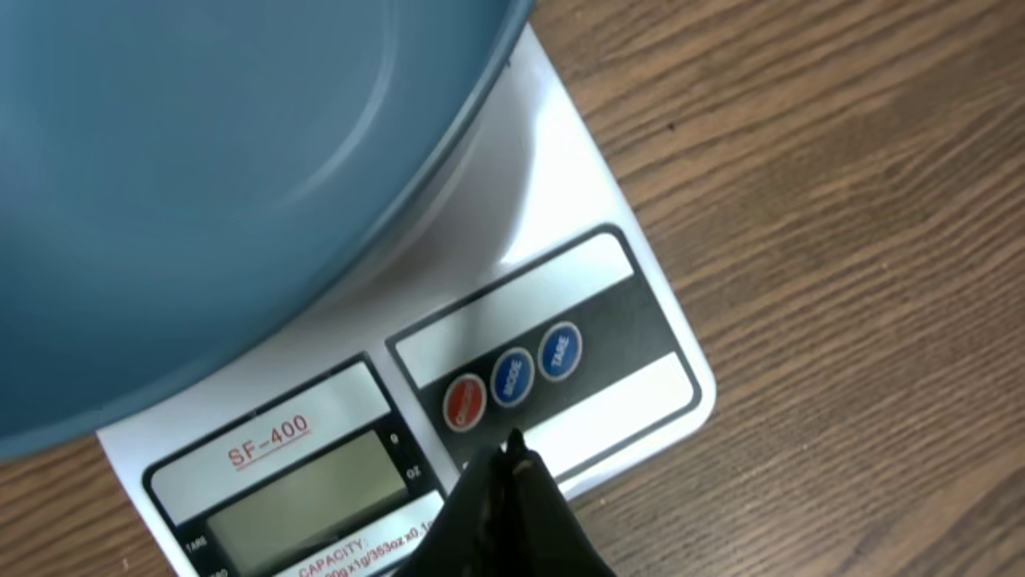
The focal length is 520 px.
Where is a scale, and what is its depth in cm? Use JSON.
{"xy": [506, 322], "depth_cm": 13.7}
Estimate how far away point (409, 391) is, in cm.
13.7
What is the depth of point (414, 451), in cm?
13.8
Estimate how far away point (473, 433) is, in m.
0.139
